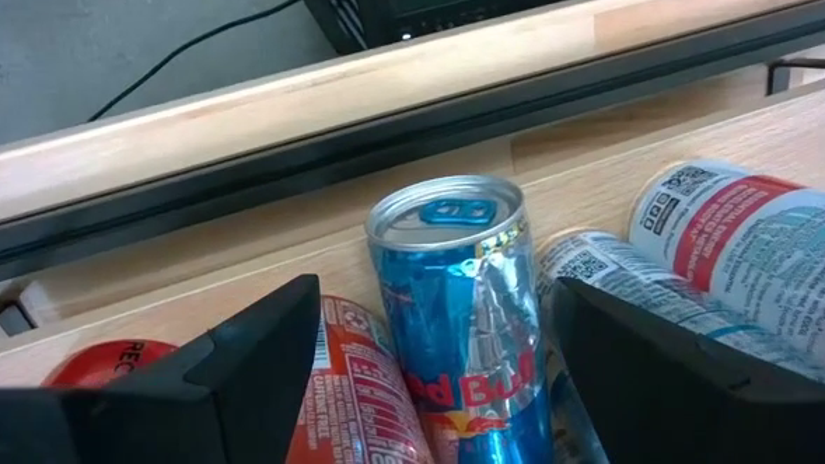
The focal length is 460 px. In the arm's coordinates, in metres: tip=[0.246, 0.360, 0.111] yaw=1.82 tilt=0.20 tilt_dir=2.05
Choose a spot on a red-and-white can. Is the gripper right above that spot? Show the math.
Red-and-white can: at (733, 226)
Spot straight below the gripper: (416, 259)
Gap right in the picture ≈ 0.111 m
Gap up in the picture ≈ 0.002 m
Picture right, in the arm's axes = (cos(yaw), sin(yaw)) = (cos(1.82), sin(1.82)) = (-0.247, 0.969)
Picture up, in the arm's axes = (-sin(yaw), cos(yaw)) = (-0.969, -0.247)
Move = gap right * picture right + gap up * picture up = 0.111 * (-0.247, 0.969) + 0.002 * (-0.969, -0.247) = (-0.029, 0.107) m
New position = tip + move = (0.246, 0.360) + (-0.029, 0.107) = (0.217, 0.467) m
Distance to move = sqrt((-0.029)^2 + 0.107^2) = 0.111 m
Lined up (within 0.02 m)? 0.111 >= 0.02, so no
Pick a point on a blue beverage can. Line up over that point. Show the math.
Blue beverage can: at (450, 240)
Spot straight below the gripper: (416, 259)
Gap right in the picture ≈ 0.009 m
Gap up in the picture ≈ 0.005 m
Picture right, in the arm's axes = (cos(yaw), sin(yaw)) = (cos(1.82), sin(1.82)) = (-0.247, 0.969)
Picture up, in the arm's axes = (-sin(yaw), cos(yaw)) = (-0.969, -0.247)
Move = gap right * picture right + gap up * picture up = 0.009 * (-0.247, 0.969) + 0.005 * (-0.969, -0.247) = (-0.007, 0.007) m
New position = tip + move = (0.246, 0.360) + (-0.007, 0.007) = (0.239, 0.367) m
Distance to move = sqrt((-0.007)^2 + 0.007^2) = 0.010 m
Lined up before the move (within 0.02 m)? 0.010 < 0.02, so yes
